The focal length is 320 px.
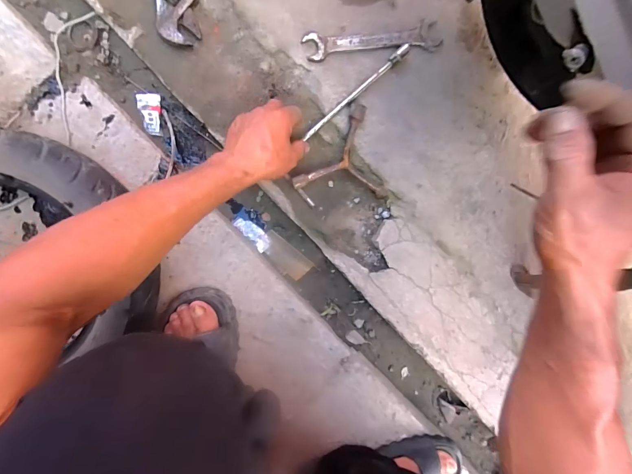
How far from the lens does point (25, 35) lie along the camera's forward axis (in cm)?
45.2

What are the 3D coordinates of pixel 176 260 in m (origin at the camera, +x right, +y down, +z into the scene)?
(-0.217, 0.036, 0.500)

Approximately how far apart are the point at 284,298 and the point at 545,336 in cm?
35.7

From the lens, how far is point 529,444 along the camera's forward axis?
0.276 meters

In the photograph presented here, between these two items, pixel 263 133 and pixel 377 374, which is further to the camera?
pixel 377 374

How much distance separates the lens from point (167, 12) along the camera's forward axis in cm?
45.6

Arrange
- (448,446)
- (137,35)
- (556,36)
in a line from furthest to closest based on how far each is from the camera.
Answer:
(448,446), (137,35), (556,36)

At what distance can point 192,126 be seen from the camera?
50.4 centimetres

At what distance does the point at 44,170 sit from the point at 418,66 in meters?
0.538

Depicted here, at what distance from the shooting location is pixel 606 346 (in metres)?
0.232

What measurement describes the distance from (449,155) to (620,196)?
1.185ft

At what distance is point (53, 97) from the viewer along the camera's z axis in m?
0.462

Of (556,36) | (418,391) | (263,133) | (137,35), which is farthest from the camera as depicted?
(418,391)

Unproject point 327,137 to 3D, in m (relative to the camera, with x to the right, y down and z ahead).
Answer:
(0.018, -0.158, 0.508)

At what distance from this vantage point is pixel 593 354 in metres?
0.235

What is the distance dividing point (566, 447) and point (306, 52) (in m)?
0.548

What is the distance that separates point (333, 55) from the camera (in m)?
0.485

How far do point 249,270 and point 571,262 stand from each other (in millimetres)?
412

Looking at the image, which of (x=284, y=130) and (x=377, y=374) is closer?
(x=284, y=130)

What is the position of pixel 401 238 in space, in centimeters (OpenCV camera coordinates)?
(14.1, 0.2, 52.9)

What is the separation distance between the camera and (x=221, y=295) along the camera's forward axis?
0.495 meters

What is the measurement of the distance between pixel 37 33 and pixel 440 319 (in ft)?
2.492

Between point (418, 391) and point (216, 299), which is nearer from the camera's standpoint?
point (216, 299)
